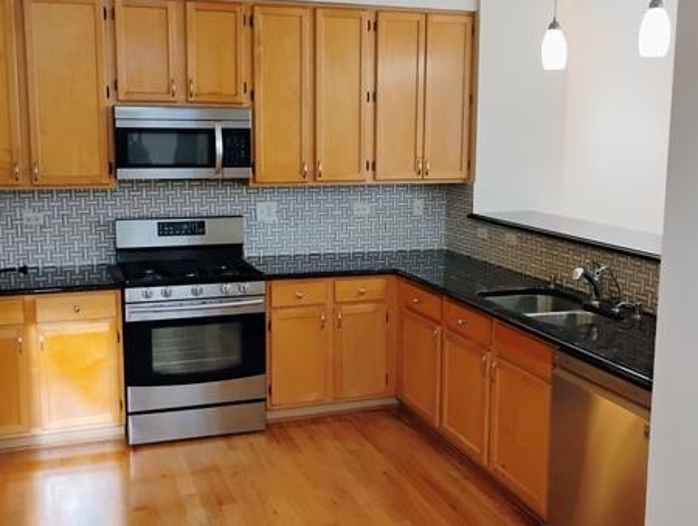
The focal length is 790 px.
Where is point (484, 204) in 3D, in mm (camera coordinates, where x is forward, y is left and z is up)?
(4853, -834, 363)

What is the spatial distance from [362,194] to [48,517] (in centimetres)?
263

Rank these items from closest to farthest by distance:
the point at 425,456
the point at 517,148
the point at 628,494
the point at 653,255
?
the point at 628,494, the point at 653,255, the point at 425,456, the point at 517,148

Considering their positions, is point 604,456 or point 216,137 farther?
point 216,137

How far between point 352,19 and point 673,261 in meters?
2.92

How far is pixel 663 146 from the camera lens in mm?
5393

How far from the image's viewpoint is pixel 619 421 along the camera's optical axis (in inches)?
106

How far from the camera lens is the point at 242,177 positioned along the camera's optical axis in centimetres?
440

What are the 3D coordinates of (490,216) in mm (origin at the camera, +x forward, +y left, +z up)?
(4754, -853, 281)

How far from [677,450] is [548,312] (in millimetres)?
1803

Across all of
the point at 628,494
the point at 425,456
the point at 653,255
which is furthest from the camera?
the point at 425,456

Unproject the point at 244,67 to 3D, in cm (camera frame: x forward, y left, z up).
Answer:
(431, 57, 107)

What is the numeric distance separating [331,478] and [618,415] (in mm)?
1583

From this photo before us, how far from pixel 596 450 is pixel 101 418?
2.56 m

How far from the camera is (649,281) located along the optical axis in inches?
132

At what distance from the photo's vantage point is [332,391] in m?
4.57

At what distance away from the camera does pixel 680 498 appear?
82.0 inches

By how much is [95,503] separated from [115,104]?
6.53ft

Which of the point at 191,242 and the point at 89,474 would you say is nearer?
the point at 89,474

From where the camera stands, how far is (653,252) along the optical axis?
133 inches

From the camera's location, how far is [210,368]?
429 cm

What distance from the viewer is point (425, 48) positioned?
4.64 meters

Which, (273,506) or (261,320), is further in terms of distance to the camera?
(261,320)
